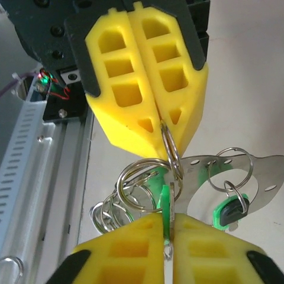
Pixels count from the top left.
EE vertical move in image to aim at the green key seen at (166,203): up
